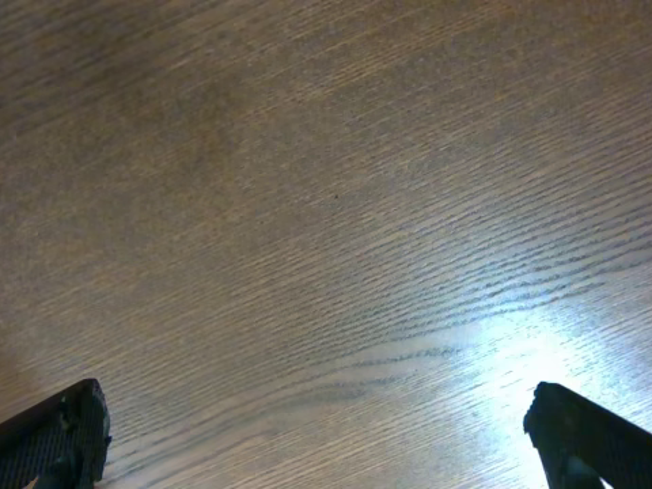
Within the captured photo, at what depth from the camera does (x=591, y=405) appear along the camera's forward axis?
0.261ft

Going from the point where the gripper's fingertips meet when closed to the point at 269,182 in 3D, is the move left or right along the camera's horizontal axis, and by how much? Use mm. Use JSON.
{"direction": "left", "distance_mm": 22}

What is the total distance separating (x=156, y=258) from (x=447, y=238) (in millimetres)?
131

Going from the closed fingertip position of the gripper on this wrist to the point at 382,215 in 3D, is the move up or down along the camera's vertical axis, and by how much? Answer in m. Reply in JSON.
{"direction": "up", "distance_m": 0.048}

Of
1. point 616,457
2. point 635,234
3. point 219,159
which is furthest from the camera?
point 635,234

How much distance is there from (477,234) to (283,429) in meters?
0.132

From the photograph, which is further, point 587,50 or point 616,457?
point 587,50

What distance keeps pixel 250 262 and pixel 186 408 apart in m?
0.078

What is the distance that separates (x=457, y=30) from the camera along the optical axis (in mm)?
184

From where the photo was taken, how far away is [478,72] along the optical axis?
0.188 meters

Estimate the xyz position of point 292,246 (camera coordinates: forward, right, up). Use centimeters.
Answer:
(19.7, -1.5, -0.1)

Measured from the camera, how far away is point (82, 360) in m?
0.199

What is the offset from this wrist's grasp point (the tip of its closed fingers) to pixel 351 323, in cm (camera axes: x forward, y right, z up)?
(11.2, 1.4, -0.3)

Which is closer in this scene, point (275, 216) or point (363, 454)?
point (275, 216)

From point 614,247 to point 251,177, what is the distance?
17.2 centimetres

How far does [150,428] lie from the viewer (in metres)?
0.209

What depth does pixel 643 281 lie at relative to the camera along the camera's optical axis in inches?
8.45

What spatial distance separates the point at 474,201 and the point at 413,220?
29 millimetres

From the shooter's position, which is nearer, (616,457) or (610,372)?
(616,457)

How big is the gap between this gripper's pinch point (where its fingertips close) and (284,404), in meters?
0.126

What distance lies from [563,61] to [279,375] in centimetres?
18.9

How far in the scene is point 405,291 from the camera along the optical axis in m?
0.206

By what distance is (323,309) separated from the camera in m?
0.204

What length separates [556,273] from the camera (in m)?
0.210

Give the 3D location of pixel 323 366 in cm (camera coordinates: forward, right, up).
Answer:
(21.0, -0.1, -5.8)

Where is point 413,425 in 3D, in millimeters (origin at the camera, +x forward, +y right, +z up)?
(220, 44, -90)

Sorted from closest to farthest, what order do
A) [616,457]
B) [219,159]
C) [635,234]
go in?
[616,457] < [219,159] < [635,234]
